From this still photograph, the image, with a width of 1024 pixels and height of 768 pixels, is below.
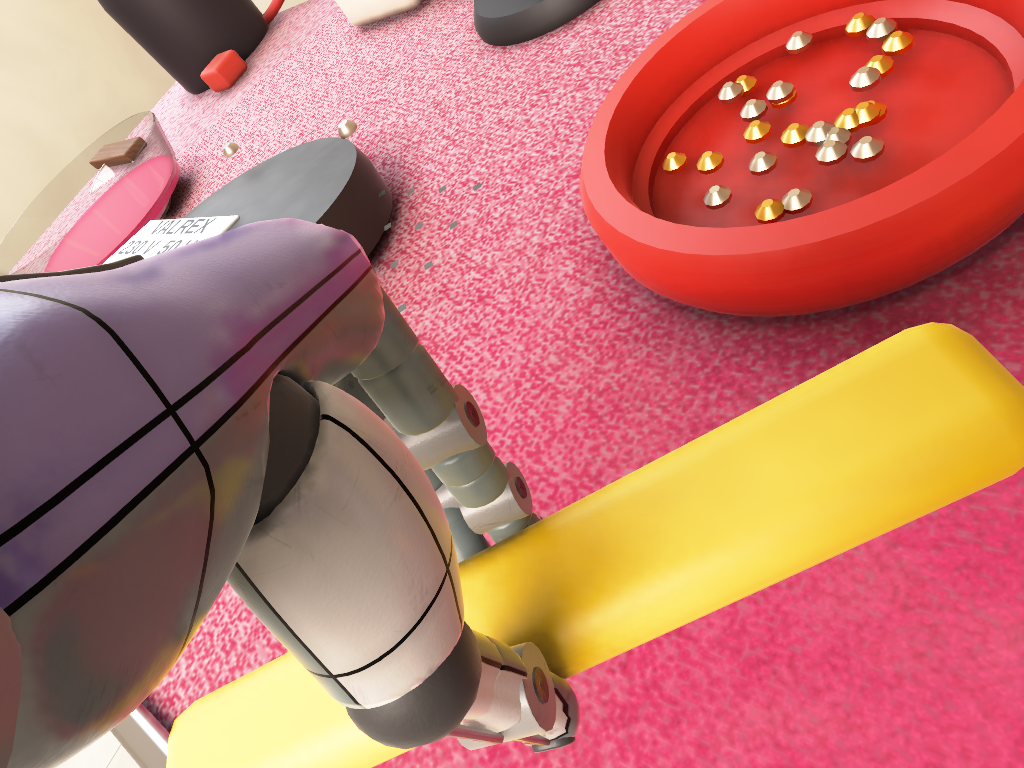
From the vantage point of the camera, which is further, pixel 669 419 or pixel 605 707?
pixel 669 419

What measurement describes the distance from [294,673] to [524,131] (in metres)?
0.531

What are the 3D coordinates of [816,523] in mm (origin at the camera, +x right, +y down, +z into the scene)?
(60, 28, 137)

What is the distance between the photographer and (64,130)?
2.356m

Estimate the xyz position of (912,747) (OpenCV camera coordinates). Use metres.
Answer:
(0.141, 0.128, 0.243)

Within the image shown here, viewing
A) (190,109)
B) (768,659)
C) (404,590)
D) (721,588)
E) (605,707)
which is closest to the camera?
(404,590)

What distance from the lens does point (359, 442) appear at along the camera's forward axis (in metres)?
0.091

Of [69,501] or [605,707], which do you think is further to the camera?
[605,707]

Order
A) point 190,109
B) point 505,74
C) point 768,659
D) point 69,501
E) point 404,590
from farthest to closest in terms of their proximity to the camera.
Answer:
point 190,109
point 505,74
point 768,659
point 404,590
point 69,501

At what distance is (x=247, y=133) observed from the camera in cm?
101.7

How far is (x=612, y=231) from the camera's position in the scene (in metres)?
0.395

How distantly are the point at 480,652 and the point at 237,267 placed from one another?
7.3cm

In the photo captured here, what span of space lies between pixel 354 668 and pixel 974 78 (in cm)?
45.0

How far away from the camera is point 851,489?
0.135 metres

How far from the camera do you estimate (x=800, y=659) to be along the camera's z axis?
0.276m

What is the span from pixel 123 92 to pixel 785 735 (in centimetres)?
291.6

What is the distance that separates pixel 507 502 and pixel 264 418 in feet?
0.311

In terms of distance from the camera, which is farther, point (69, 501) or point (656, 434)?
point (656, 434)

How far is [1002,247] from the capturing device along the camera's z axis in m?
0.327

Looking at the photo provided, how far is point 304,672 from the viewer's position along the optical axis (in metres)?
0.178

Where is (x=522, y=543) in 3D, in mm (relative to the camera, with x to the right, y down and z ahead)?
(3, 38, 166)

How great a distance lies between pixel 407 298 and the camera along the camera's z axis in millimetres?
562

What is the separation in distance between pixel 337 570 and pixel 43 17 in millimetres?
2927
